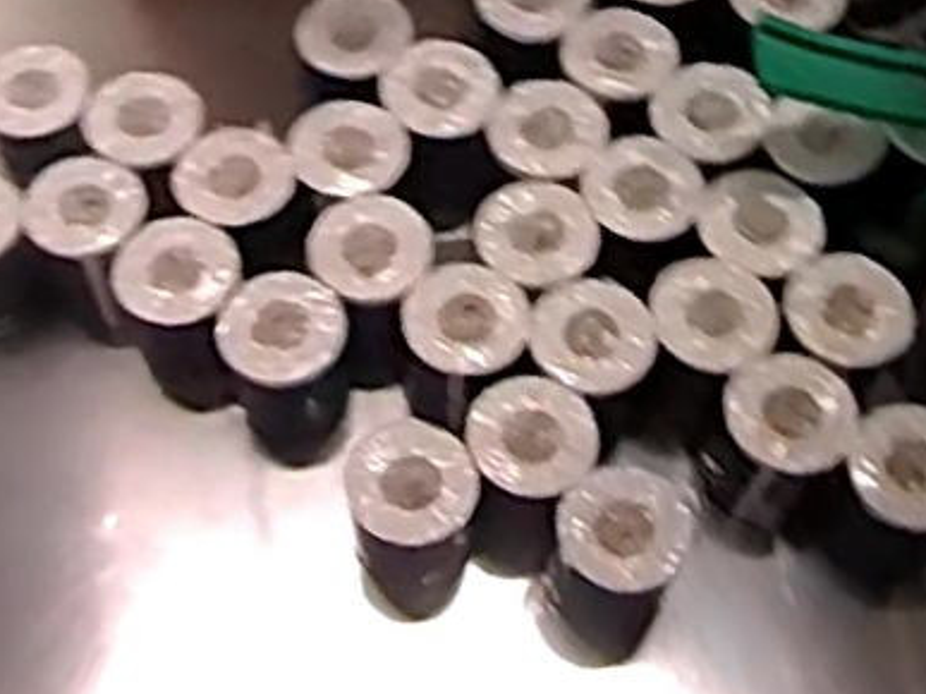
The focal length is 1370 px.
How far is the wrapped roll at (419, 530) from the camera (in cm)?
107.3
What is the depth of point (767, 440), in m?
1.057
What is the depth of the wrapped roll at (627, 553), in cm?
107.4
